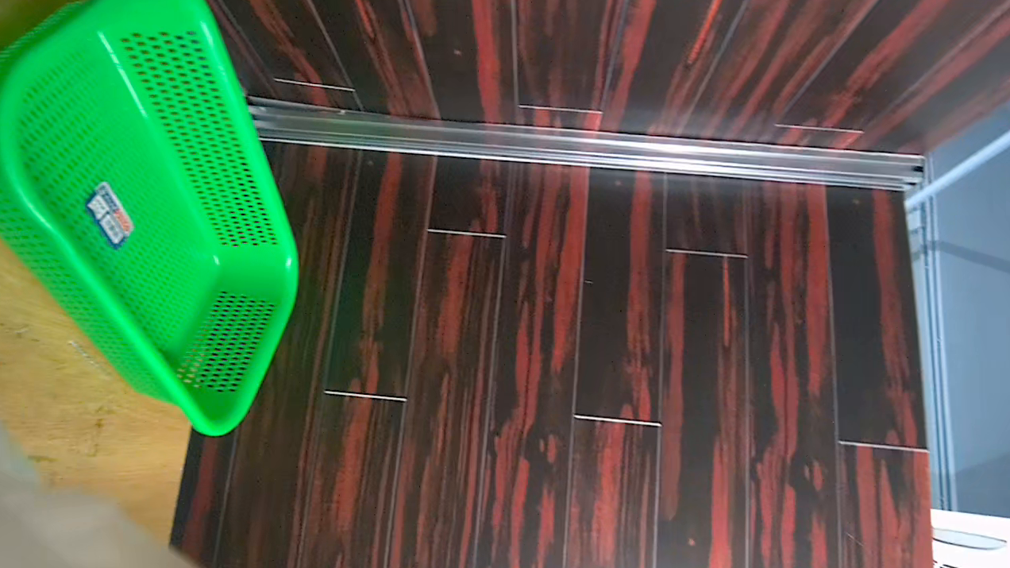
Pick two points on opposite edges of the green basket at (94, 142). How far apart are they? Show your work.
True size ≈ 24.0 cm
Edge pixels: (52, 293), (251, 120)
Apparent size = sqrt((251 - 52)^2 + (293 - 120)^2) = 264 px
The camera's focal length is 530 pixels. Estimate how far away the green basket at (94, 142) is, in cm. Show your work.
Depth = focal length * true size / apparent size = 530 * 24.0 / 264 = 48.2 cm
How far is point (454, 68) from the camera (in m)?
0.643
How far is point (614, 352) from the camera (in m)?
0.725
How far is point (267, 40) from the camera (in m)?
0.636
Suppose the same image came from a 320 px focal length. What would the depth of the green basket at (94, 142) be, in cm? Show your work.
Depth = focal length * true size / apparent size = 320 * 24.0 / 264 = 29.1 cm
